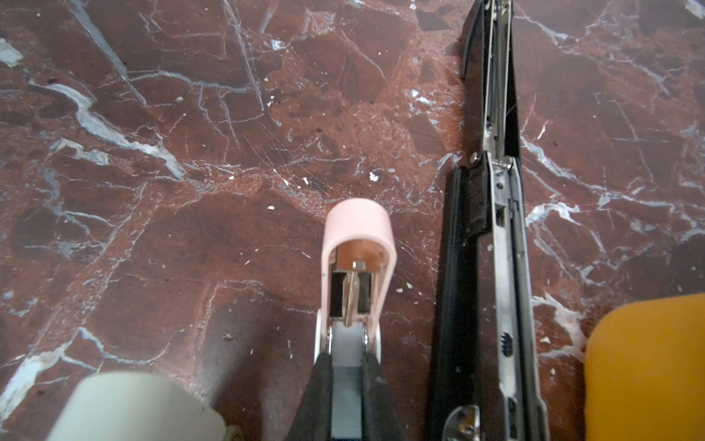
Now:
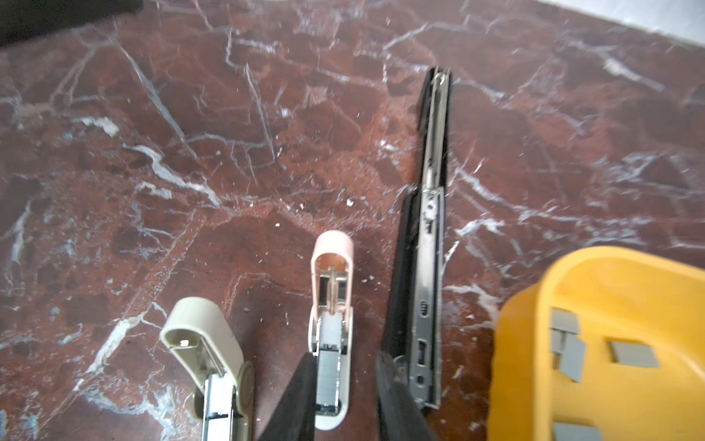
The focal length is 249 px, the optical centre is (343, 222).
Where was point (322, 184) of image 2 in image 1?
[334, 149]
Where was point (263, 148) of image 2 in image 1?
[246, 95]
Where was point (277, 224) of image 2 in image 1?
[270, 206]
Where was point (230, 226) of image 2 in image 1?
[200, 208]
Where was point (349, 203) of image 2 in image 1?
[373, 177]
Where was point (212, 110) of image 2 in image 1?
[168, 35]
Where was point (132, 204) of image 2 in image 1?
[44, 173]
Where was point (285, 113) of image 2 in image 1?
[277, 45]
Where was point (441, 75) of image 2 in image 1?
[499, 2]
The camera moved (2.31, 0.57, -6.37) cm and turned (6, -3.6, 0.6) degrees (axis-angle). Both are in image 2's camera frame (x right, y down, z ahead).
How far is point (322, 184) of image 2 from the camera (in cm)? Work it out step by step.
Same point in image 1: (334, 149)
Lens distortion: small
Corrected for the turn = (334, 149) rotated by (-6, 3.6, -0.6) degrees = (349, 177)
Disparity in x = 349 - 322 = 27 px
Pixels from centre = 349 - 343 = 6 px
Depth = (focal length * move right - pixels from centre * move ahead) / disparity = (249 * 2.31 - 6 * (-6.37)) / 27 = (575.19 - (-38.22)) / 27 = 613.41 / 27 = 22.7 cm
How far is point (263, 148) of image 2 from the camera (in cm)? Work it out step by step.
Same point in image 1: (246, 95)
Lens distortion: small, but non-square pixels can throw off triangulation
Estimated depth ~ 24.5 cm
